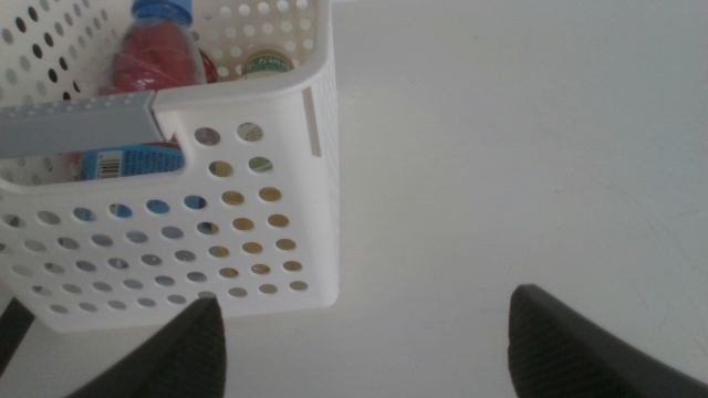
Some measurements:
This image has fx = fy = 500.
Right now, the green label is 28.5 cm from the gripper tips.
Right now, the grey handle bar is 13.0 cm from the gripper tips.
